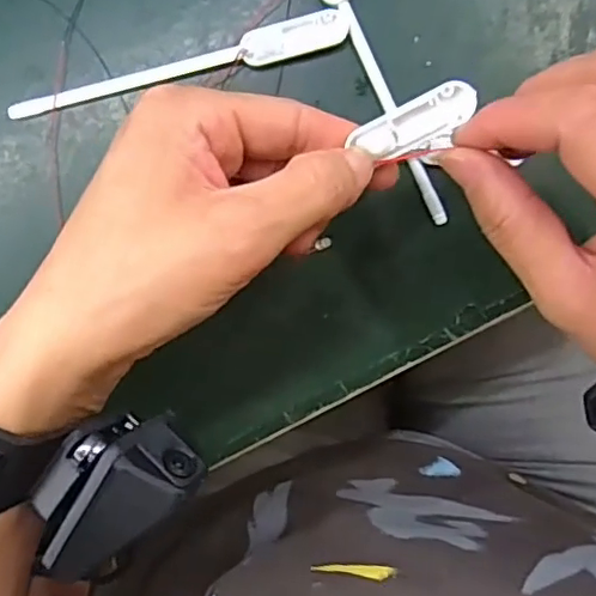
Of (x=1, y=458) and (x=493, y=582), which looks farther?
(x=493, y=582)

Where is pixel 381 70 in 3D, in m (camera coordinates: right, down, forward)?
(0.035, -0.096, 0.282)

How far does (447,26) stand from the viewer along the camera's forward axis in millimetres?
286

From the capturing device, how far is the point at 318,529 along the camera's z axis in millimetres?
332

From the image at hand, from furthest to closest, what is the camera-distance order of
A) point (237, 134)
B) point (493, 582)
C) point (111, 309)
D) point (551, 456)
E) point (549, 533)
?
point (551, 456) → point (549, 533) → point (493, 582) → point (237, 134) → point (111, 309)

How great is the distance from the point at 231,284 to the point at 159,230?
0.026 meters

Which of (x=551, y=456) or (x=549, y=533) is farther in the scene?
(x=551, y=456)

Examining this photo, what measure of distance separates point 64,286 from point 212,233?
46mm

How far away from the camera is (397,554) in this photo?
0.290 meters

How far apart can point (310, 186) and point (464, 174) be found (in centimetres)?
5.2

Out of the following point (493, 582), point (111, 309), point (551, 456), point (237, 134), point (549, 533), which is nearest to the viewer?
point (111, 309)

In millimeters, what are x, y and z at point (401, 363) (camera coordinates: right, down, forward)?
(46, 29, 301)

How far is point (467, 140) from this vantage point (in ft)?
0.707

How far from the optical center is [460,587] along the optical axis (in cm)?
26.7

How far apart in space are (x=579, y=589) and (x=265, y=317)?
0.163 meters

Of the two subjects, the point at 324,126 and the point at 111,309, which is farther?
the point at 324,126

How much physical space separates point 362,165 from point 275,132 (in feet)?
0.101

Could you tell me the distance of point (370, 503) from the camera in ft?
1.112

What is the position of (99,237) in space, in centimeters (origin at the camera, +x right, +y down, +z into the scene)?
(-5.8, -1.8, 19.5)

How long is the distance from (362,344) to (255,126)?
0.395ft

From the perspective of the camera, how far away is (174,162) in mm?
200

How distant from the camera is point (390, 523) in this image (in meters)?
0.316

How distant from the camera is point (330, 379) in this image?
302 millimetres
